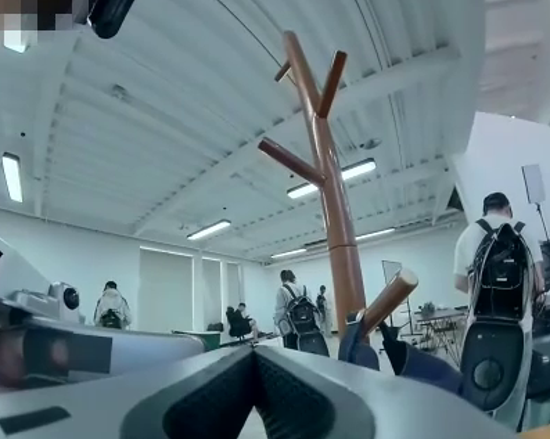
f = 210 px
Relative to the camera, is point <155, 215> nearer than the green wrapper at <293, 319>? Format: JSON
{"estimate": null}
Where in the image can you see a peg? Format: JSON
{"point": [391, 303]}
